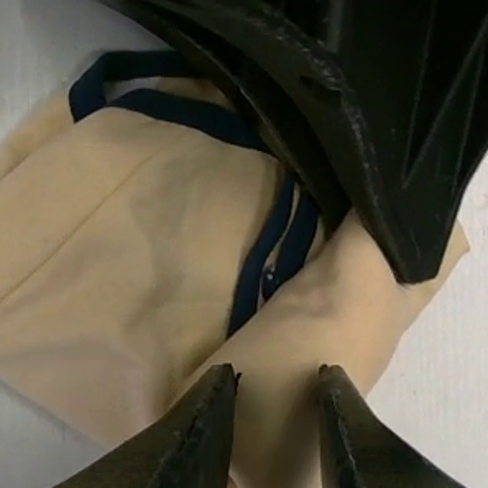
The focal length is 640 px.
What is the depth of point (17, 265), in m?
0.14
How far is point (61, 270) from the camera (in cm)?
14.5
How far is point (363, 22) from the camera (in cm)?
11.7
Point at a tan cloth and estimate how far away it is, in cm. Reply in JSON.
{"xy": [79, 271], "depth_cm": 14.7}
